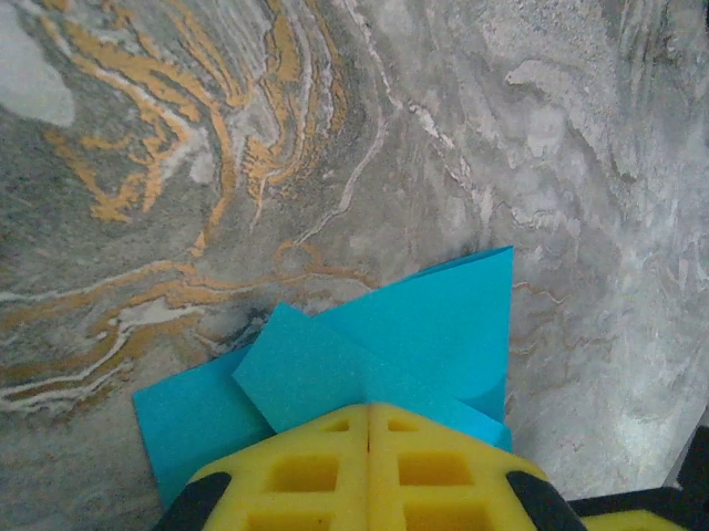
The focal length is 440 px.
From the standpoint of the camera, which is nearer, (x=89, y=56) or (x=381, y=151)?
(x=89, y=56)

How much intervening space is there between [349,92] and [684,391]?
432mm

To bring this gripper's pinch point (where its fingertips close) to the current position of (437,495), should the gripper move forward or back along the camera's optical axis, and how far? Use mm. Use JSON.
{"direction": "back", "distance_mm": 34}

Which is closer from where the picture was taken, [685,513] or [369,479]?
[369,479]

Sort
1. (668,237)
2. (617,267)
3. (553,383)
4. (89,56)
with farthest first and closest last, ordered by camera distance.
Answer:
(668,237)
(617,267)
(553,383)
(89,56)

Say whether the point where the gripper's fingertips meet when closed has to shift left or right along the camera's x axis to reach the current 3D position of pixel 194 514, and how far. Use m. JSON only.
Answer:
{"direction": "left", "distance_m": 0.022}

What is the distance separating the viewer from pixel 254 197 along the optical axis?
0.227 feet

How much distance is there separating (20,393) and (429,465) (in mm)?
59

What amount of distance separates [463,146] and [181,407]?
0.082 m

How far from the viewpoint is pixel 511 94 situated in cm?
11.4

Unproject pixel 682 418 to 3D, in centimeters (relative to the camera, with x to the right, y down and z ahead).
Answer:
(29.5, 14.0, 39.3)

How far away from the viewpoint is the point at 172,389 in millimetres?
64

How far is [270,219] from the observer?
72 millimetres

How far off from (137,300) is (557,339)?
0.149 meters

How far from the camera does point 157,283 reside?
0.200 ft

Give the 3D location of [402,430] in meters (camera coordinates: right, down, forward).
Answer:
(0.008, 0.030, 0.079)

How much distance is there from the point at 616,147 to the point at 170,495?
0.188 m

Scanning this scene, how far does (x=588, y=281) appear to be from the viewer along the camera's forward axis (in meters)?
0.175

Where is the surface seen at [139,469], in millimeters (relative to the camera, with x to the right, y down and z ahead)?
(-33, 30, 64)

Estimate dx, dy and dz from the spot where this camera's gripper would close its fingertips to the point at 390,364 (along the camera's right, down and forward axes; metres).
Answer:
(0.005, -0.013, 0.003)

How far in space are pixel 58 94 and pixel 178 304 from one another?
0.099 feet

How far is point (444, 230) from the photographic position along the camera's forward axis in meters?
0.104

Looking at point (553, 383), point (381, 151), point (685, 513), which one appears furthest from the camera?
point (553, 383)

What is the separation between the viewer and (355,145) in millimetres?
81

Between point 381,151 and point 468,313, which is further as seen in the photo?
point 468,313

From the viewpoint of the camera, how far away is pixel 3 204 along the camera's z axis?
48mm

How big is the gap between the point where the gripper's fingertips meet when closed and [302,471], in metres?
0.024
